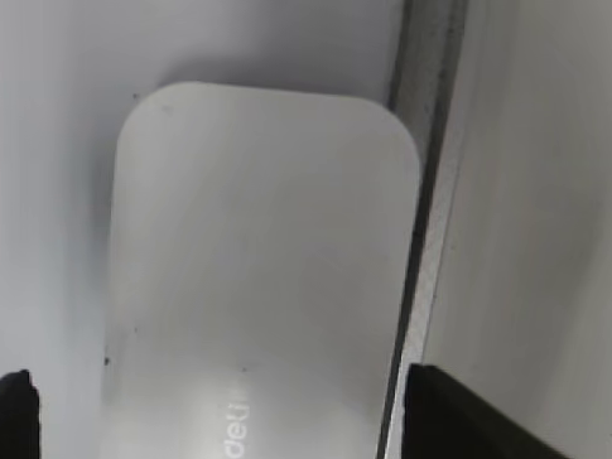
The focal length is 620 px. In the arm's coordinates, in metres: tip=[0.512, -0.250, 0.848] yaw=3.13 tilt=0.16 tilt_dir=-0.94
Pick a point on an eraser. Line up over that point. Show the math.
Eraser: pixel (253, 366)
Going straight down, the gripper lands at: (224, 368)
Error right in the image: about 0.007 m
Error up in the image: about 0.001 m
Image right, in the arm's axes = (cos(yaw), sin(yaw)) = (cos(3.13), sin(3.13)) = (-1.000, 0.012)
Image up, in the arm's axes = (-sin(yaw), cos(yaw)) = (-0.012, -1.000)
Move = error right * image right + error up * image up = 0.007 * (-1.000, 0.012) + 0.001 * (-0.012, -1.000) = (-0.007, -0.001) m
Target = tip + move = (0.512, -0.250) + (-0.007, -0.001) = (0.505, -0.251) m
Distance to move = sqrt((-0.007)^2 + (-0.001)^2) = 0.007 m
Already lined up (within 0.02 m)? 0.007 < 0.02, so yes
